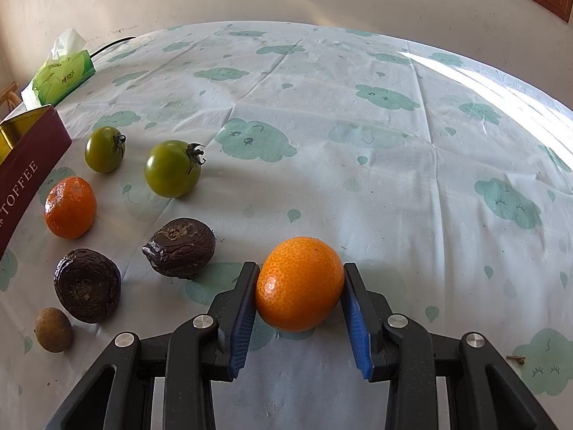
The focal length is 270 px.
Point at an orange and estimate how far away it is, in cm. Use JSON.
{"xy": [299, 288], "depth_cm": 9.3}
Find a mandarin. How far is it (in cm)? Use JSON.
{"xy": [69, 207], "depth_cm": 12.1}
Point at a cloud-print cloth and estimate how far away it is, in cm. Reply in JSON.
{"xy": [431, 150], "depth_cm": 19.3}
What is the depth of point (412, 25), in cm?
62.2
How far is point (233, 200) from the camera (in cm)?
15.9
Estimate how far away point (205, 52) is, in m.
0.337
